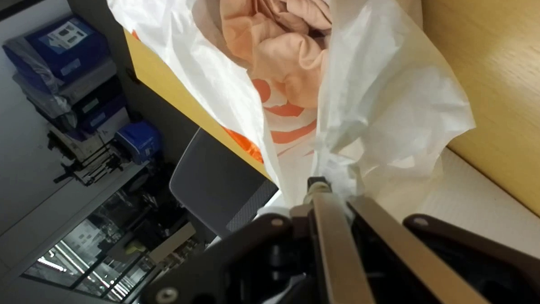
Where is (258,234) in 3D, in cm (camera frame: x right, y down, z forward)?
(-0.4, 2.7, 10.7)

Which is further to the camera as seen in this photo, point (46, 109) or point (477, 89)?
point (46, 109)

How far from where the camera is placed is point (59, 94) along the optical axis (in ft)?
10.620

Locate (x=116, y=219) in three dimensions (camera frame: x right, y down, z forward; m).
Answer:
(-2.449, 1.081, 5.247)

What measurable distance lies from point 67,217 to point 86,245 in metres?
0.563

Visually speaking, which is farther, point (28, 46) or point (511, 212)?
point (28, 46)

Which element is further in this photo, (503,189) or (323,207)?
(503,189)

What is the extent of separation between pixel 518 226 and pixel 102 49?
374.8 centimetres

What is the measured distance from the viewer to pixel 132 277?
5.365 metres

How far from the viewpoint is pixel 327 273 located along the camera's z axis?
8.3 cm

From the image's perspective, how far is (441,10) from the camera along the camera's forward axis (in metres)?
0.308

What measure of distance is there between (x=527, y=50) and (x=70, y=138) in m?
4.606

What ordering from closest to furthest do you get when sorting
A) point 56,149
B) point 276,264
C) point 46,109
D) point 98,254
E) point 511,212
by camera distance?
point 276,264, point 511,212, point 46,109, point 56,149, point 98,254

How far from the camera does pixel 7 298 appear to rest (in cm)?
460.8

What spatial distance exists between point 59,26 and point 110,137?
1.478 meters

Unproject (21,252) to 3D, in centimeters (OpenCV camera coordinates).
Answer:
(-348.4, 141.0, 460.8)

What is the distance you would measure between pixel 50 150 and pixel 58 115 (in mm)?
1072

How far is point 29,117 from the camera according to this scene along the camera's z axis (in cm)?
373.4

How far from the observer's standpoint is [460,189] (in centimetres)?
37.0

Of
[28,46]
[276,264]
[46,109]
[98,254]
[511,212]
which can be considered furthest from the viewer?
[98,254]

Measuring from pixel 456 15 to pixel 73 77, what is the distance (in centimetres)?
368.7

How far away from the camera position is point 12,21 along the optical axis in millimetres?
3010

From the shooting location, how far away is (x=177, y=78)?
74.4 centimetres
